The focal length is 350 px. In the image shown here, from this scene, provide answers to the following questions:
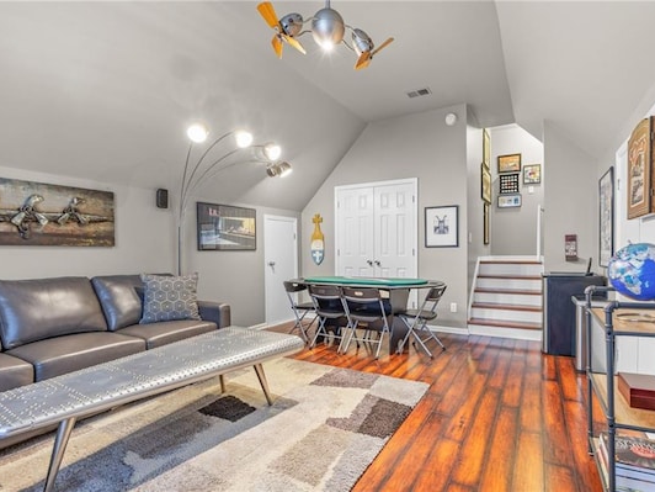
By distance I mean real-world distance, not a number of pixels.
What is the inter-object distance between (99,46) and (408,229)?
4.14m

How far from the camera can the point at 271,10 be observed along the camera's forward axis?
2119 mm

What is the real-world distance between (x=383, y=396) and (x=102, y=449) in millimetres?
1916

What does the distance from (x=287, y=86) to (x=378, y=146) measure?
2.01 metres

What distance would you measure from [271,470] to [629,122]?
3.59m

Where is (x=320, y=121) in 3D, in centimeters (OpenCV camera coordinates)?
(-8, -178, 497)

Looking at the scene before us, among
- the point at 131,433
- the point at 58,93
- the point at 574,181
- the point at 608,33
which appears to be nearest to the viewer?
the point at 608,33

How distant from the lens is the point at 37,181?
3.35m

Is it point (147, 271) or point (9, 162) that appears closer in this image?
point (9, 162)

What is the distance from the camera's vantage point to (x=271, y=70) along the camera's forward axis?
383 cm

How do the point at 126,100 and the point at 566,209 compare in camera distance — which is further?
the point at 566,209

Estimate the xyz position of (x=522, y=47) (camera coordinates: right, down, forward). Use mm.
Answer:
(1681, -1701, 2851)

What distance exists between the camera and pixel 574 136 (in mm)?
3918

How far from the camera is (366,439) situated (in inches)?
86.2

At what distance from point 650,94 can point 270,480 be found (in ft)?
10.8

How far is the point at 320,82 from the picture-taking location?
4.32m

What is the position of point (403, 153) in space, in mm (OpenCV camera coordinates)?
(1211, -1456, 5387)

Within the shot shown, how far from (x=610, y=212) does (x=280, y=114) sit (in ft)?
12.4

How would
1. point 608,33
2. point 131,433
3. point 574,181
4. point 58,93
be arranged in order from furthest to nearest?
point 574,181 → point 58,93 → point 131,433 → point 608,33

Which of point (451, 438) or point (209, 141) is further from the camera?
point (209, 141)

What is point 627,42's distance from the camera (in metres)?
1.91

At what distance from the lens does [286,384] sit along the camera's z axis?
10.3ft

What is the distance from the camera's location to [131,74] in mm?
3107
